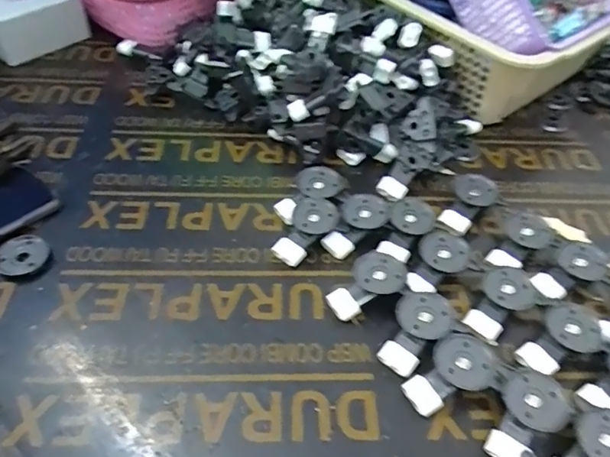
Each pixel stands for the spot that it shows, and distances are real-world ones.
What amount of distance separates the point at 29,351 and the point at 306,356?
21.5 centimetres

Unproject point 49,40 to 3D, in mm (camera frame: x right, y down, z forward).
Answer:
(-325, -239, 615)

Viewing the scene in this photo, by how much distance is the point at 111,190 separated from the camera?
487 mm

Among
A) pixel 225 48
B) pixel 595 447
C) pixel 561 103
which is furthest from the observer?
pixel 561 103

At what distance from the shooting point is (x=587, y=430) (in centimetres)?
33.2

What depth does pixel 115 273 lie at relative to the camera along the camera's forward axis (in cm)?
42.7

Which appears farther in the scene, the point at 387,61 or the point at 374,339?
the point at 387,61

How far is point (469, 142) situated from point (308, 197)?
0.784ft

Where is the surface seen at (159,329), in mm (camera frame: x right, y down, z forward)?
(-119, 83, 394)

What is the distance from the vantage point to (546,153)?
22.62 inches

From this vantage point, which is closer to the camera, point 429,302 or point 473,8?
point 429,302

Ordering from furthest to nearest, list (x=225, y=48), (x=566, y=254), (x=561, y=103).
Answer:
(x=561, y=103) → (x=225, y=48) → (x=566, y=254)

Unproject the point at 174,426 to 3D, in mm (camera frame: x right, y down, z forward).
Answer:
(-93, 141, 345)

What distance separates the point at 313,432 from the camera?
1.138ft

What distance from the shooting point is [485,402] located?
0.368 meters

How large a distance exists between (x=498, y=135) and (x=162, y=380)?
1.552 feet

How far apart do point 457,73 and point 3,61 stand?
0.551 m

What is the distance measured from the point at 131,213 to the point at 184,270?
0.090 metres

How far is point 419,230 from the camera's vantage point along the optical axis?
1.472 ft

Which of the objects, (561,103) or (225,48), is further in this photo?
(561,103)

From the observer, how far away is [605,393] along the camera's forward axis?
14.25 inches

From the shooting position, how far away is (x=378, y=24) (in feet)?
1.759

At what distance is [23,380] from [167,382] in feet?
0.344
